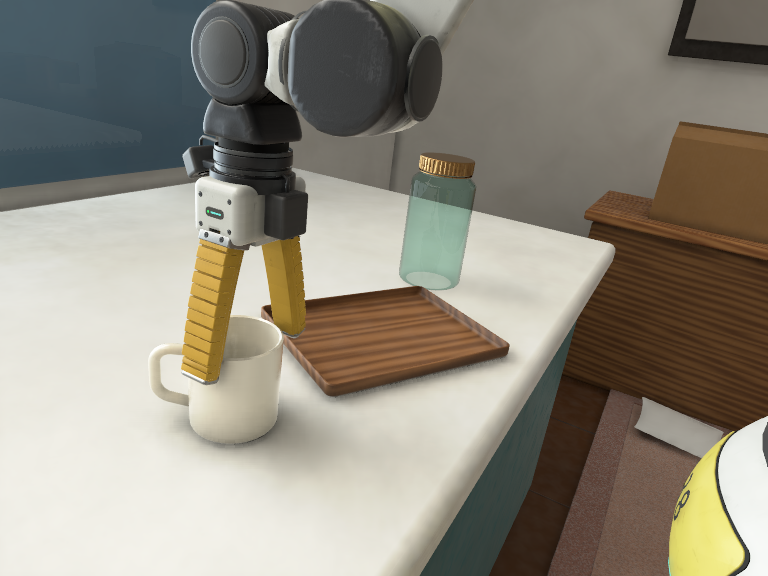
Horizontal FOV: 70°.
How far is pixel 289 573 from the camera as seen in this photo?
1.320ft

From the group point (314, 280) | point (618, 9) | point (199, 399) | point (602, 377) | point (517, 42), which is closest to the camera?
point (199, 399)

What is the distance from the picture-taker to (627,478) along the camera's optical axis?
179.5 centimetres

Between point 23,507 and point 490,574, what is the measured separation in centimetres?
125.7

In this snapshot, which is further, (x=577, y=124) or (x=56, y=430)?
(x=577, y=124)

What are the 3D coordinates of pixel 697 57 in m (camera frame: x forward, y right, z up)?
(2.383, 1.359, 0.999)

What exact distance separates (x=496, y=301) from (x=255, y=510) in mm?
591

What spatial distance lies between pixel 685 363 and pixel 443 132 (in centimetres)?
172.7

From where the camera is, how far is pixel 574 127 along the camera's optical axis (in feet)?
9.032

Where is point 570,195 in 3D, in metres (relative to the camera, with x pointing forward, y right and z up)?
(2.853, 0.968, 0.480)

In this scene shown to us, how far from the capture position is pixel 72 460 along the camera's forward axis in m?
0.481

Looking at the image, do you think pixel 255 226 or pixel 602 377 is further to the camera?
pixel 602 377

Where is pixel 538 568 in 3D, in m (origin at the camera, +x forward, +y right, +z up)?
(1.442, 0.405, -0.736)

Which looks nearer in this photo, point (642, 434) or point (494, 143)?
point (642, 434)

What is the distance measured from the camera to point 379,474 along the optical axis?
0.510m

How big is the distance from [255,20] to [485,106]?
2.753 m

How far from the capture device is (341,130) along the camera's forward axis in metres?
0.360

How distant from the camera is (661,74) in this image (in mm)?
2511

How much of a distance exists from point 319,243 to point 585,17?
86.07 inches

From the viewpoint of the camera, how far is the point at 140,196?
1277 millimetres

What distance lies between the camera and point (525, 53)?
2769 millimetres

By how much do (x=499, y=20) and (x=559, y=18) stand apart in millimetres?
299

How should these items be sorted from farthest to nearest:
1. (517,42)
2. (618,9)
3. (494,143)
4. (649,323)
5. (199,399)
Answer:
1. (494,143)
2. (517,42)
3. (618,9)
4. (649,323)
5. (199,399)
